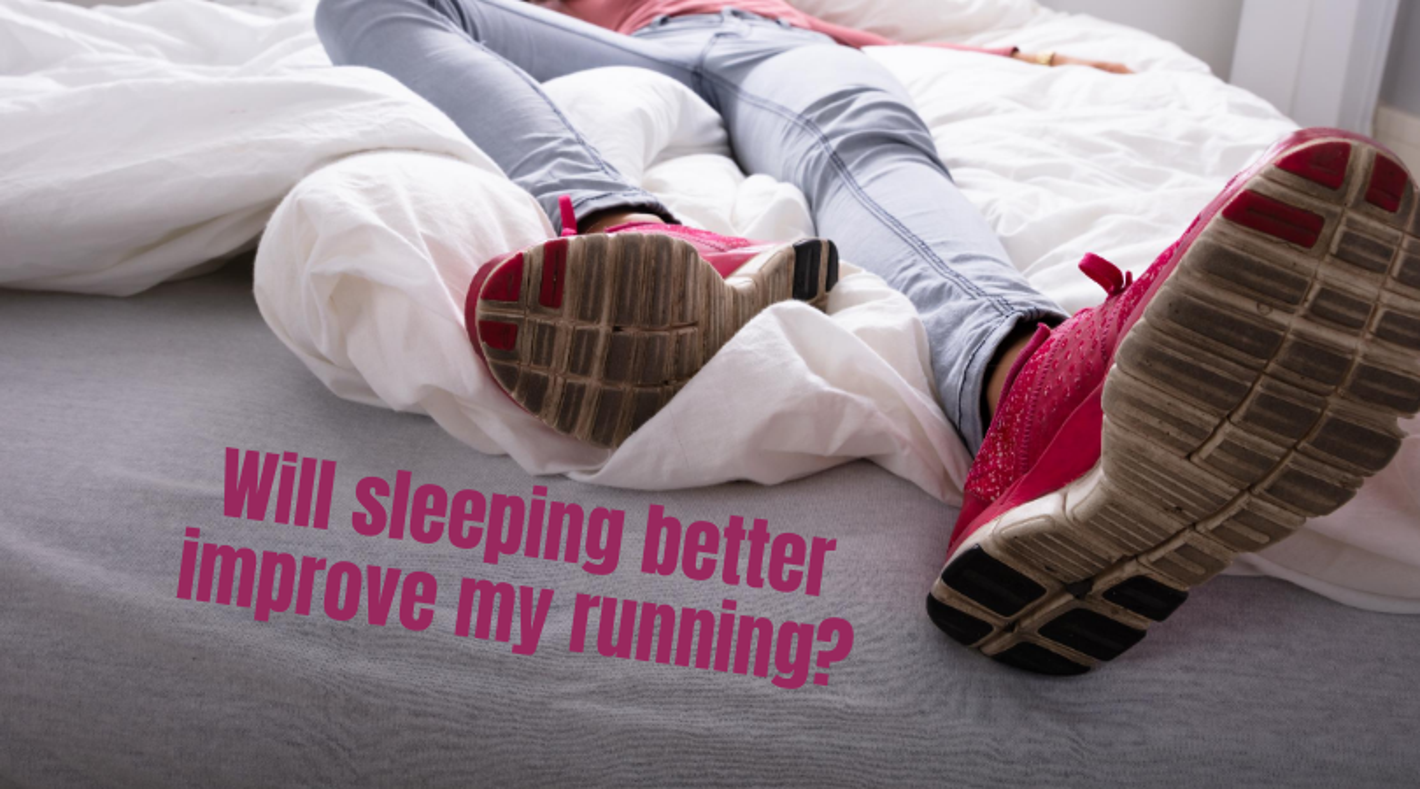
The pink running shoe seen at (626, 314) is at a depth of 0.73 m.
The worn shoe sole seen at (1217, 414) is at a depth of 0.59 m.
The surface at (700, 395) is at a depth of 0.76 m.
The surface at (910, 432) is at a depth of 0.79 m.
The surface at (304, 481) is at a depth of 0.77 m.
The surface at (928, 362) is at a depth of 0.85 m.
